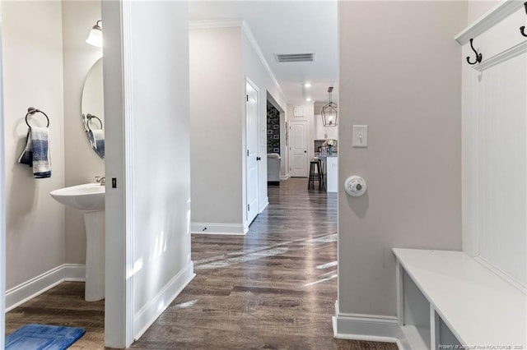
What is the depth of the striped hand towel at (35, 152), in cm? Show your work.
Opposite edges: (32, 126), (36, 178)
Physical span ~ 36.4 cm
Span in pixels = sqrt((36 - 32)**2 + (178 - 126)**2) = 52 px
Focal length ~ 320 px
Depth = focal length * physical span / span in pixels = 320 * 36.4 / 52 = 224.0 cm
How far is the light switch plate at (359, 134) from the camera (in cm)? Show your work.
Opposite edges: (360, 124), (360, 147)
Physical span ~ 12.4 cm
Span in pixels = 147 - 124 = 23 px
Depth = focal length * physical span / span in pixels = 320 * 12.4 / 23 = 172.5 cm
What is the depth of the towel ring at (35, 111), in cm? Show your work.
Opposite edges: (24, 118), (49, 118)
Physical span ~ 17.5 cm
Span in pixels = 49 - 24 = 25 px
Depth = focal length * physical span / span in pixels = 320 * 17.5 / 25 = 224.0 cm
